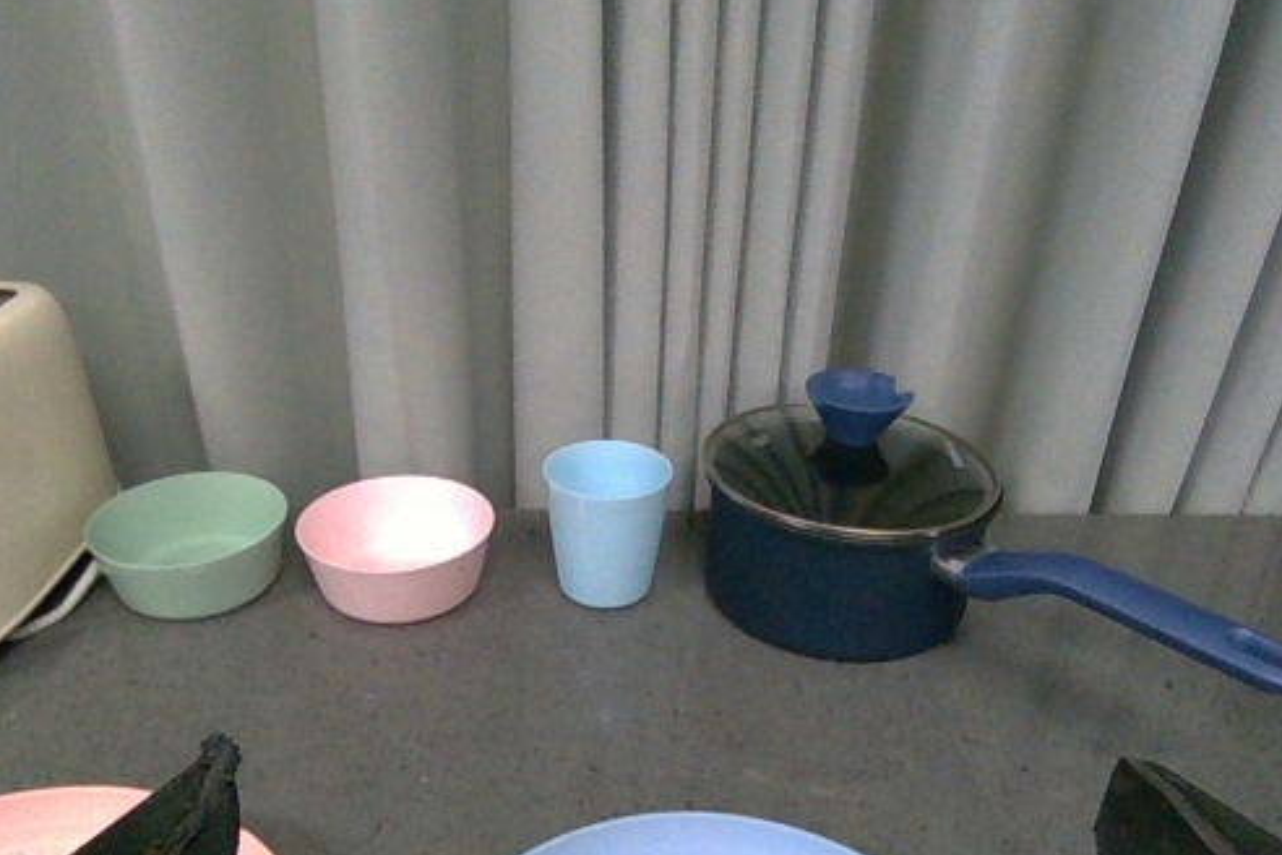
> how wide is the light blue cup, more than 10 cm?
No.
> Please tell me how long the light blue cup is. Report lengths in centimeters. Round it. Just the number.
10
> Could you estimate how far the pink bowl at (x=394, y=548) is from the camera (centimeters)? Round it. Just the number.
66
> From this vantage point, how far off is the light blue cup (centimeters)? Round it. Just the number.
59
